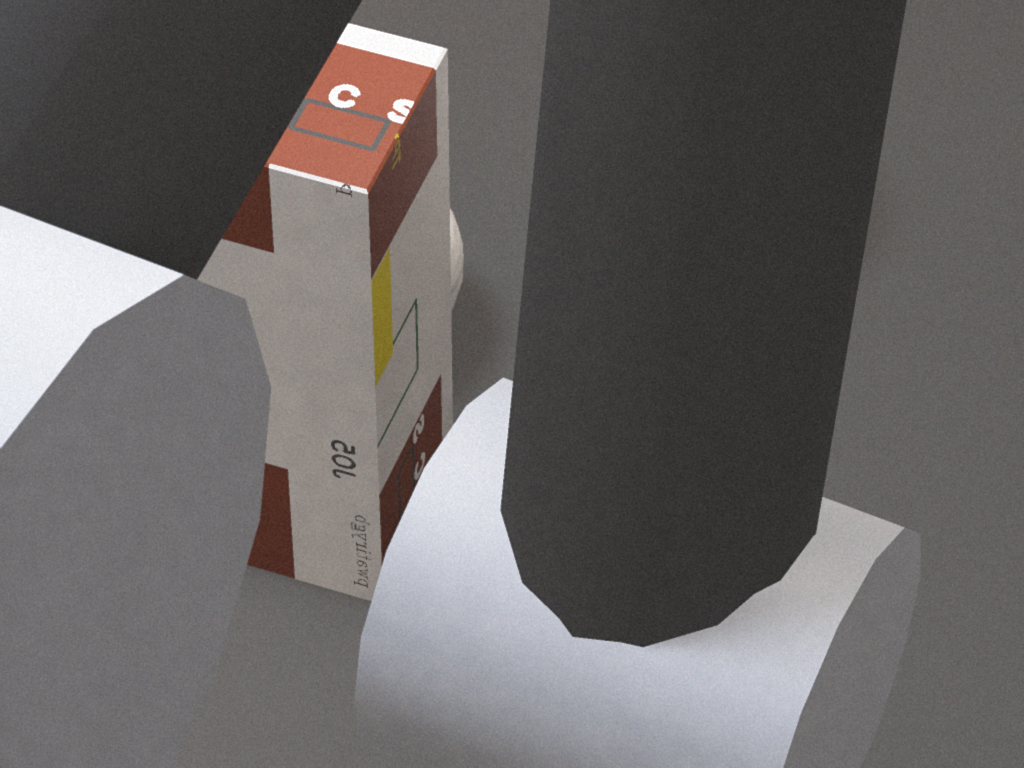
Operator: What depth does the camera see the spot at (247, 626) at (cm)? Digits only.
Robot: 112
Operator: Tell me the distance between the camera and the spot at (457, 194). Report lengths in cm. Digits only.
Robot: 124
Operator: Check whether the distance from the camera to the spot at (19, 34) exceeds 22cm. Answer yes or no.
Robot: yes
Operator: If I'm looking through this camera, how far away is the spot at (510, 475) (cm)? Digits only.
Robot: 90
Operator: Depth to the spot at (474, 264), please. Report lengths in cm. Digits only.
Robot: 122
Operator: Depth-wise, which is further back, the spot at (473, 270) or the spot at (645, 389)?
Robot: spot at (473, 270)
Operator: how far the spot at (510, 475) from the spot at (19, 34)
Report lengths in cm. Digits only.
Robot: 43
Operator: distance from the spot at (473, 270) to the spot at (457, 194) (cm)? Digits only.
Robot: 3
